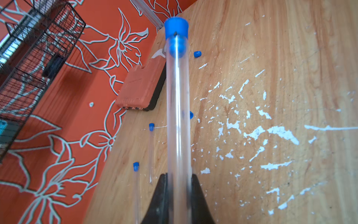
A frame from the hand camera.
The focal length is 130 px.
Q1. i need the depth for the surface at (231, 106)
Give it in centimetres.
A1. About 25.4 cm

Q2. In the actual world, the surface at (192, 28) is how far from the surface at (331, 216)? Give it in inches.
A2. About 21.7 in

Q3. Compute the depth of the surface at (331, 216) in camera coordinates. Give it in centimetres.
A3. About 13.1 cm

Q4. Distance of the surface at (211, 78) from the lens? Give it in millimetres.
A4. About 320 mm

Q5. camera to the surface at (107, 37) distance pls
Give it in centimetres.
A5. About 61.5 cm

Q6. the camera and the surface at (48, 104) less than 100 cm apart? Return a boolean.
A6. True

